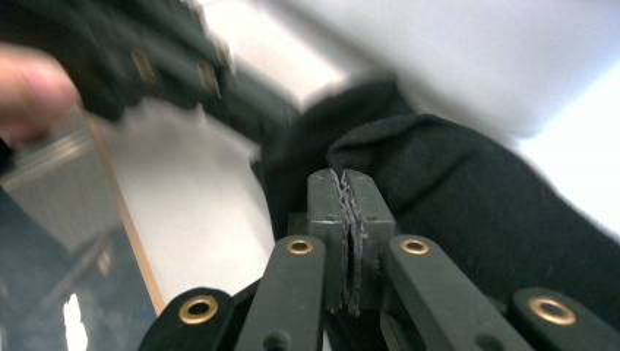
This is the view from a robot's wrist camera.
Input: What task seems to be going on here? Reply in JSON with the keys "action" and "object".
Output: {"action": "gripping and handling", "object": "black cloth"}
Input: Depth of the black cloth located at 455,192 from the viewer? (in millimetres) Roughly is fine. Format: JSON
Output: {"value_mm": 127}
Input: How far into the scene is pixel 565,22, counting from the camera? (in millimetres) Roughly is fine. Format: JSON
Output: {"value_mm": 105}
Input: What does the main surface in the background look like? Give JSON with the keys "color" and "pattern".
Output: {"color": "white", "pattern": "plain"}
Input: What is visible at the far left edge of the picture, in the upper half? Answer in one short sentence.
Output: It is a blurry part of a person's hand.
